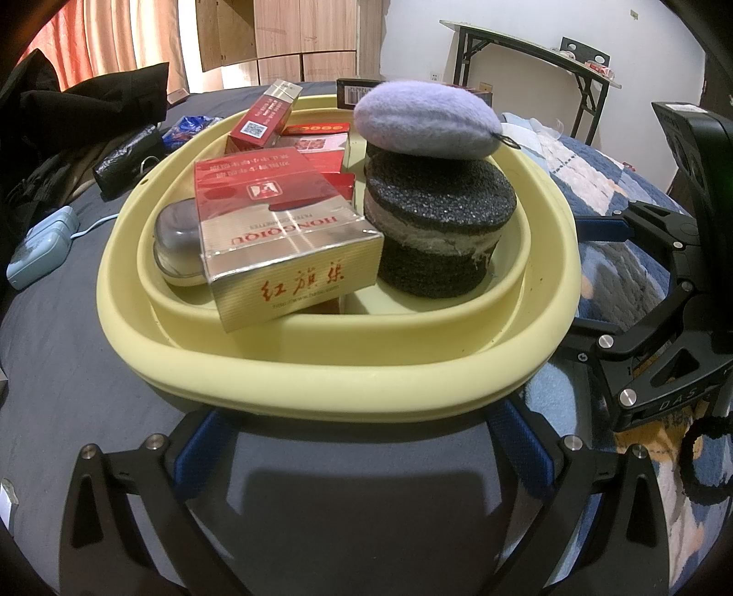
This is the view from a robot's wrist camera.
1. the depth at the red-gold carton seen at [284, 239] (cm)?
7.6 cm
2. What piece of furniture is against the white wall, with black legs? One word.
table
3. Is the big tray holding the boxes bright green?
No, the tray is pale yellow.
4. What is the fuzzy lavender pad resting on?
a round black sponge-like object
